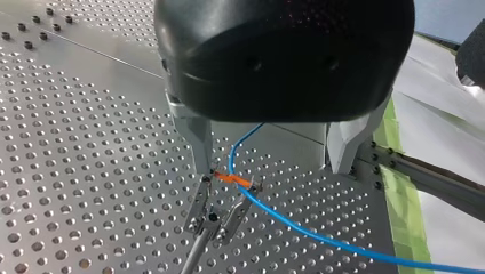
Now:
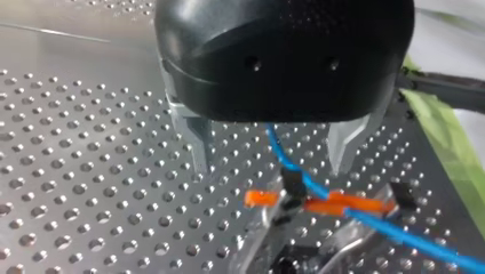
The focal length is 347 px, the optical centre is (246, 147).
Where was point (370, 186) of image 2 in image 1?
[322, 227]
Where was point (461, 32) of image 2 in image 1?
[457, 133]
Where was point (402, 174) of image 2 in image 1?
[352, 226]
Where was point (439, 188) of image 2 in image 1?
[379, 245]
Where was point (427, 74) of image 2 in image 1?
[409, 158]
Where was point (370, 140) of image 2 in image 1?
[336, 195]
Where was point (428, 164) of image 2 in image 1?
[378, 225]
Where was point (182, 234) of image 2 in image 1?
[175, 218]
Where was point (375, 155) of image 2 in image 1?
[336, 207]
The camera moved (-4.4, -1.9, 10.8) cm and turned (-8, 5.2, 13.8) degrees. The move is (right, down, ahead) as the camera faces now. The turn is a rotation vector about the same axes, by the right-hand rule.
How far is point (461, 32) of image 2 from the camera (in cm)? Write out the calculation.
In image 1: (457, 133)
Lens distortion: small
Corrected for the turn = (457, 133) rotated by (8, -5.2, -13.8) degrees = (406, 41)
Disparity in x = 406 - 461 = -55 px
Pixels from centre = 406 - 246 = 160 px
Depth = (focal length × move right - pixels from centre × move ahead) / disparity = (347 × (-4.4) - 160 × 10.8) / (-55) = (-1526.8 - 1728) / (-55) = -3254.8 / (-55) = 59.2 cm
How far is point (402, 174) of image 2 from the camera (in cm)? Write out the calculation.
In image 1: (352, 226)
Lens distortion: small
Corrected for the turn = (352, 226) rotated by (8, -5.2, -13.8) degrees = (327, 153)
Disparity in x = 327 - 402 = -75 px
Pixels from centre = 327 - 246 = 81 px
Depth = (focal length × move right - pixels from centre × move ahead) / disparity = (347 × (-4.4) - 81 × 10.8) / (-75) = (-1526.8 - 874.8) / (-75) = -2401.6 / (-75) = 32.0 cm
